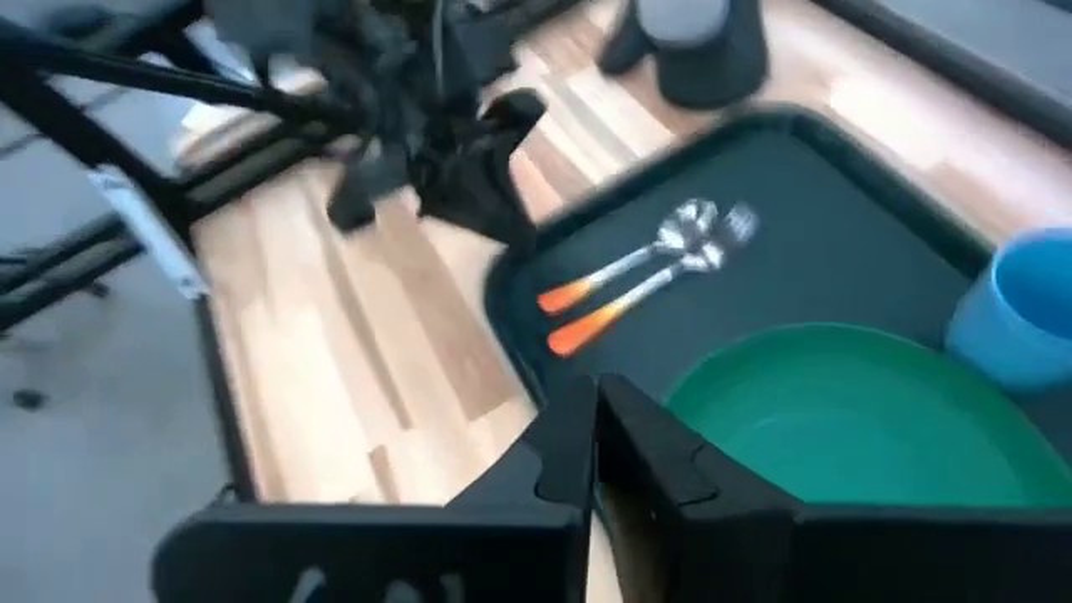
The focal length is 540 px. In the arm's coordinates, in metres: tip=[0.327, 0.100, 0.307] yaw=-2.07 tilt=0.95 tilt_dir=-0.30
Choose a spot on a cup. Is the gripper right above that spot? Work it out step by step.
Cup: at (1010, 325)
Where the gripper would land: (680, 574)
Offset right in the picture ~ 0.214 m
Offset up in the picture ~ 0.119 m
Picture right, in the arm's axes = (cos(yaw), sin(yaw)) = (cos(-2.07), sin(-2.07)) = (-0.479, -0.878)
Picture up, in the arm's axes = (-sin(yaw), cos(yaw)) = (0.878, -0.479)
Move = offset right * picture right + offset up * picture up = 0.214 * (-0.479, -0.878) + 0.119 * (0.878, -0.479) = (0.002, -0.245) m
New position = tip + move = (0.327, 0.100) + (0.002, -0.245) = (0.329, -0.145) m
Length of the move = sqrt(0.002**2 + (-0.245)**2) = 0.245 m
Lined up (within 0.02 m)? 0.245 >= 0.02, so no
